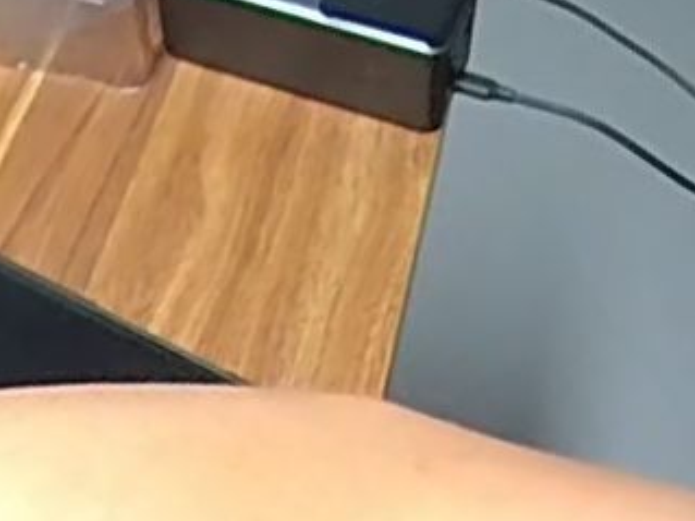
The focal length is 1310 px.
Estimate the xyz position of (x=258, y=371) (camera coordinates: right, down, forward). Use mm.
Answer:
(-33, 41, 486)

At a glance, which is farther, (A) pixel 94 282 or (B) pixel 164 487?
(A) pixel 94 282

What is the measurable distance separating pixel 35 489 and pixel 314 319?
0.995 ft

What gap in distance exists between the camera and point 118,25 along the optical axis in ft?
1.871

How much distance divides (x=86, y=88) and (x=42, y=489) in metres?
0.390

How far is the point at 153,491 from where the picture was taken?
0.673ft

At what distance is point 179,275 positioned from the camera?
51.3cm

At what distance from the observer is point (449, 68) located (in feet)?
1.825

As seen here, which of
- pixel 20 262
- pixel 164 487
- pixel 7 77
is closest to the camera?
pixel 164 487

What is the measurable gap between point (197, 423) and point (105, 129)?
0.358m

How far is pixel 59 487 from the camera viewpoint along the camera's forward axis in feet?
0.666

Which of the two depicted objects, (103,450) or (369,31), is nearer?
(103,450)

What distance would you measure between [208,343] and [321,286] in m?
0.050

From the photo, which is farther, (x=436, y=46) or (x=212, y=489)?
(x=436, y=46)

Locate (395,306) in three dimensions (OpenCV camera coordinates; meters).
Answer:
(0.019, 0.018, 0.507)

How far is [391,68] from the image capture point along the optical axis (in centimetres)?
54.7

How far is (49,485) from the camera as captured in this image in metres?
0.203

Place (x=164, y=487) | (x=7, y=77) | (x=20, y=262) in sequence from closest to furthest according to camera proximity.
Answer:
(x=164, y=487)
(x=20, y=262)
(x=7, y=77)

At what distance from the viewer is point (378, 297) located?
50.9 cm

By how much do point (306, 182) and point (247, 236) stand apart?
38 mm

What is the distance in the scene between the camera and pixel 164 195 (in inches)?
21.14

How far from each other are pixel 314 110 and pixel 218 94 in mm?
43

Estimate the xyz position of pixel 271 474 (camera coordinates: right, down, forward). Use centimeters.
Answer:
(-1.2, 3.5, 21.3)
